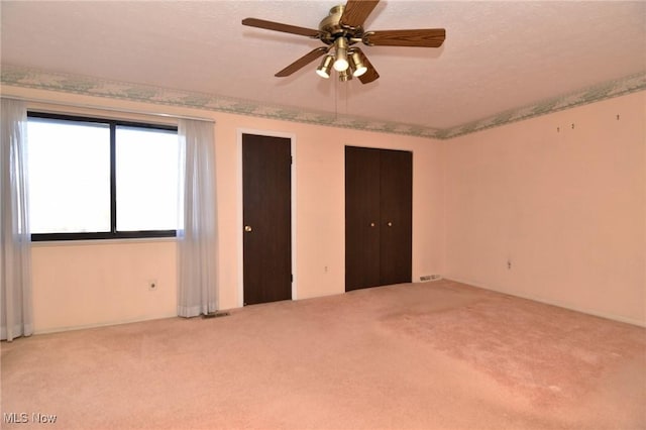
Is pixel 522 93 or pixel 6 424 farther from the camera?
pixel 522 93

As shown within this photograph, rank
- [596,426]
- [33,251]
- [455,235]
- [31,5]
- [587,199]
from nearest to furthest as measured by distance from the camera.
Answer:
1. [596,426]
2. [31,5]
3. [33,251]
4. [587,199]
5. [455,235]

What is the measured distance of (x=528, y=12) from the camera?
221cm

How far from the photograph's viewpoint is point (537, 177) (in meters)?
4.23

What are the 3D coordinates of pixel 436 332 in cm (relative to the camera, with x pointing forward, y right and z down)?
(320, 113, 117)

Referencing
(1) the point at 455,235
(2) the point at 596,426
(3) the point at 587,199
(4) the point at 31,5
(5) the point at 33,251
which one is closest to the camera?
(2) the point at 596,426

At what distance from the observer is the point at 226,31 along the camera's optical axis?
2.45m

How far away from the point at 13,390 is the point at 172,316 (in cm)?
159

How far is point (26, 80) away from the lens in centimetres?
309

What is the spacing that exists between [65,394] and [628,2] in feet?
14.9

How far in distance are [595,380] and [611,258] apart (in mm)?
1900

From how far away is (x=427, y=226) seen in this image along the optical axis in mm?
5543

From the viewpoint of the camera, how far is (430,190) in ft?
18.3

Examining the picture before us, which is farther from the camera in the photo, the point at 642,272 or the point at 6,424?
the point at 642,272

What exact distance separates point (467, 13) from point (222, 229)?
326 centimetres

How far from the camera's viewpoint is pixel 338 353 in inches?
107

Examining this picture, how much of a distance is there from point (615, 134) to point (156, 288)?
5368mm

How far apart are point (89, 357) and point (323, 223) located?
9.71ft

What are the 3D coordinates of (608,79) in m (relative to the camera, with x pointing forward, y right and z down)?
(3.37, 3.00, -1.43)

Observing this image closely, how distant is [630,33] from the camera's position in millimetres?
2500

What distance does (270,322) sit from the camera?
11.5 feet

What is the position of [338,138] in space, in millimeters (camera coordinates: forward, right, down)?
(4719, 230, -1121)

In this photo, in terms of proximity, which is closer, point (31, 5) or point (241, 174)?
point (31, 5)
